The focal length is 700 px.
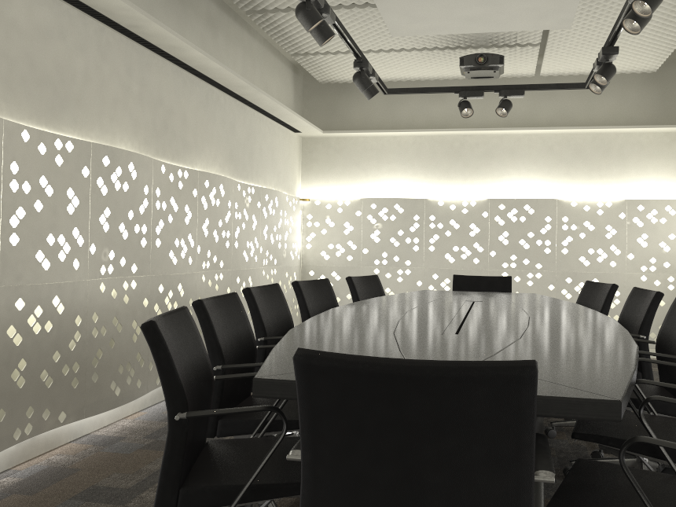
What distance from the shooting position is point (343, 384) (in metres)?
1.19

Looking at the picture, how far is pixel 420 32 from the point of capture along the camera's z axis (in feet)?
12.8

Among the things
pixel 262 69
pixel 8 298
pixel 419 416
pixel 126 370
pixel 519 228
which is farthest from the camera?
pixel 519 228

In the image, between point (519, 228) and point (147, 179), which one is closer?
point (147, 179)

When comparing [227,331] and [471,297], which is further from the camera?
[471,297]

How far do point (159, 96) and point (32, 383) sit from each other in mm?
1843

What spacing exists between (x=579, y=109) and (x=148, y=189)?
4211 mm

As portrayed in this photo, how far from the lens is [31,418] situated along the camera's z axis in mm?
2970

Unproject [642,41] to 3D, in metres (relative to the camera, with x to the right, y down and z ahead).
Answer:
(2.25, -1.57, 5.07)

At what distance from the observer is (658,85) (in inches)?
243

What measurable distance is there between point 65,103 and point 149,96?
80 centimetres

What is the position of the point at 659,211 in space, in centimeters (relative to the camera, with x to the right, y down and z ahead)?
(280, -36, 603)

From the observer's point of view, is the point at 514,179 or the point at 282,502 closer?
the point at 282,502

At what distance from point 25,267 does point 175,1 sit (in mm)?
2112

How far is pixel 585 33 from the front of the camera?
4.91 m

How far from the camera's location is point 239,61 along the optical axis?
526cm

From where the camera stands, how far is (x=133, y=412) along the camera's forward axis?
387cm

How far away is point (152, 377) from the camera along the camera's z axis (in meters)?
3.96

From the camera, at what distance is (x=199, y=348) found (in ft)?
6.52

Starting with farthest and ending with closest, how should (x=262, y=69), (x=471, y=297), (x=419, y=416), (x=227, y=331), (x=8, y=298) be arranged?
(x=262, y=69), (x=471, y=297), (x=8, y=298), (x=227, y=331), (x=419, y=416)

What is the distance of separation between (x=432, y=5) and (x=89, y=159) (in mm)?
1833

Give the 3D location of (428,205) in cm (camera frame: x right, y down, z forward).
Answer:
(84, -45, 650)

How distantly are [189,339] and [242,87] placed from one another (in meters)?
3.17
